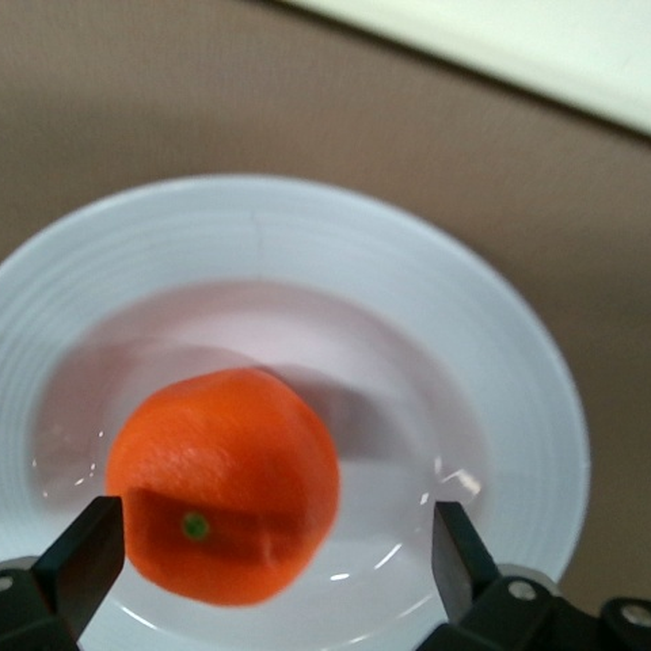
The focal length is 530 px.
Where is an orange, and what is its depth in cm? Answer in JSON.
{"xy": [224, 482], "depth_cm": 14.1}
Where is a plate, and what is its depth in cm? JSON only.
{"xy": [511, 366], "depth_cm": 16.2}
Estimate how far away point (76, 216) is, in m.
0.147
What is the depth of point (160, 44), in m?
0.154
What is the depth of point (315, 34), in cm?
15.1
